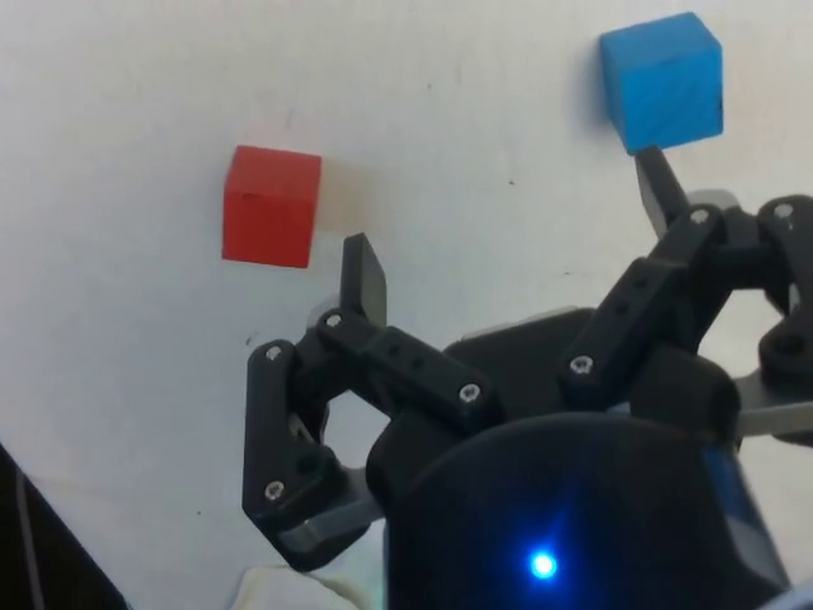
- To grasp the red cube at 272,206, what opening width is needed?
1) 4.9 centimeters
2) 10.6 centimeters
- 1)
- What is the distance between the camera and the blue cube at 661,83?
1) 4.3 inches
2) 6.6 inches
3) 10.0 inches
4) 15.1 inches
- 4)
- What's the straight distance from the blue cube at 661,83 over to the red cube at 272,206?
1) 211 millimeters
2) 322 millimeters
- 1)
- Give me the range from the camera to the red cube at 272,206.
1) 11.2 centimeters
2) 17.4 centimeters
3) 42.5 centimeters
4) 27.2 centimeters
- 3)
